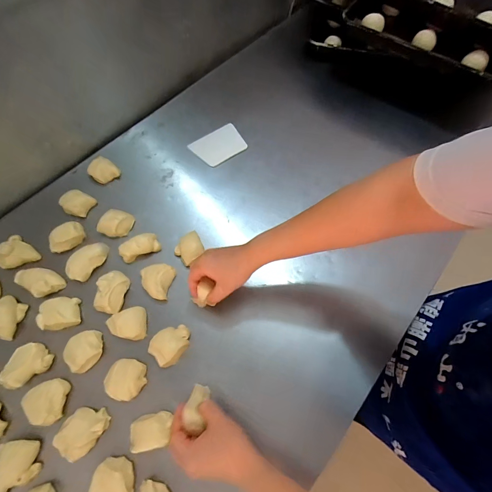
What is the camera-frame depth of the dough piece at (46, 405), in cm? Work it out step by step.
Edge pixels: (21, 401), (66, 401)
True size across the line of sight ≈ 7.4 cm
Apparent size = 66 - 21 = 45 px
Focal length ≈ 280 px
Distance from the camera = focal length · true size / apparent size = 280 · 7.4 / 45 = 46.0 cm
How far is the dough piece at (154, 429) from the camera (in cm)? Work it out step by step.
Edge pixels: (129, 432), (170, 432)
True size across the line of sight ≈ 6.4 cm
Apparent size = 170 - 129 = 41 px
Distance from the camera = focal length · true size / apparent size = 280 · 6.4 / 41 = 43.7 cm
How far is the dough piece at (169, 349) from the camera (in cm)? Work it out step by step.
Edge pixels: (154, 358), (189, 330)
True size across the line of sight ≈ 8.0 cm
Apparent size = √((189 - 154)² + (358 - 330)²) = 45 px
Distance from the camera = focal length · true size / apparent size = 280 · 8.0 / 45 = 49.8 cm
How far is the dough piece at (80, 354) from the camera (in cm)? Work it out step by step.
Edge pixels: (83, 331), (83, 373)
True size across the line of sight ≈ 7.4 cm
Apparent size = 373 - 331 = 42 px
Distance from the camera = focal length · true size / apparent size = 280 · 7.4 / 42 = 49.3 cm
